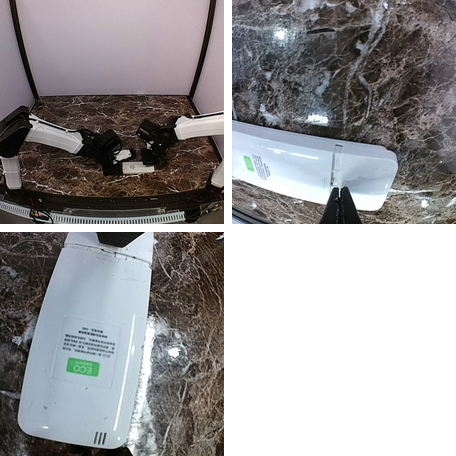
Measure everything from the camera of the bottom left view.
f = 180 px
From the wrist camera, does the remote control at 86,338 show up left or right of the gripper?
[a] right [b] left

[b] left

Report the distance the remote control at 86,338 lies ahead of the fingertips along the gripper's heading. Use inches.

0.7 inches

